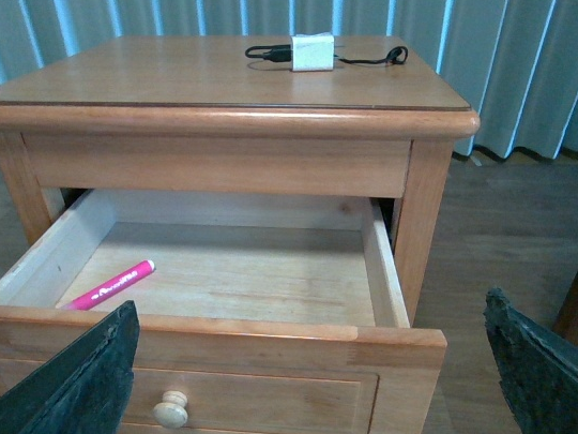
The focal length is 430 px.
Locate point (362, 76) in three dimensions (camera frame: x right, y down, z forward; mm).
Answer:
(81, -156, 476)

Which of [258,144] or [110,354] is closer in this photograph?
[110,354]

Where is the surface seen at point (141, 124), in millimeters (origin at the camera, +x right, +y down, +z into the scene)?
(-135, -84, 383)

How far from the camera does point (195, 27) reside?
1.369 meters

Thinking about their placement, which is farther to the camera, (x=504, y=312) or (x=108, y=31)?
(x=108, y=31)

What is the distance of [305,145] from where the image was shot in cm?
39.6

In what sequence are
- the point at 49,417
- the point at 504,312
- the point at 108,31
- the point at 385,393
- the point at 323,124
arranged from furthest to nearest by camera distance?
the point at 108,31 > the point at 323,124 > the point at 385,393 > the point at 504,312 > the point at 49,417

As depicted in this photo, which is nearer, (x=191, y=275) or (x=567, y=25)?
(x=191, y=275)

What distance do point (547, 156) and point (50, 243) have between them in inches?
65.40

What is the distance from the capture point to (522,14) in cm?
137.6

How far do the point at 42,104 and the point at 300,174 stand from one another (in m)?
0.254

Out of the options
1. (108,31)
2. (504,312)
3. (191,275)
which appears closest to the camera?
(504,312)

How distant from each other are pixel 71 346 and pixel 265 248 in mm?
449

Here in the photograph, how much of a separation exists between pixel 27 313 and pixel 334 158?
0.281 m

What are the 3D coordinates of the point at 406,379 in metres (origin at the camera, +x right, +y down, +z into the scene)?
(0.078, 0.108, 0.286)

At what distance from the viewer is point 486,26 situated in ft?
4.482

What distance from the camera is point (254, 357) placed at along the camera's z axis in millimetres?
284

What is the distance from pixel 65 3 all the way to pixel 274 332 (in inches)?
56.89

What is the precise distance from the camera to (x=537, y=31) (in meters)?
1.362

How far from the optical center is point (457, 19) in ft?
4.584

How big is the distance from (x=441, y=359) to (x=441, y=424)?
46.2 cm

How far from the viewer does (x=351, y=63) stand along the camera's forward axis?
1.740ft

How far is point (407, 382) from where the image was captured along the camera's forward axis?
28.6cm
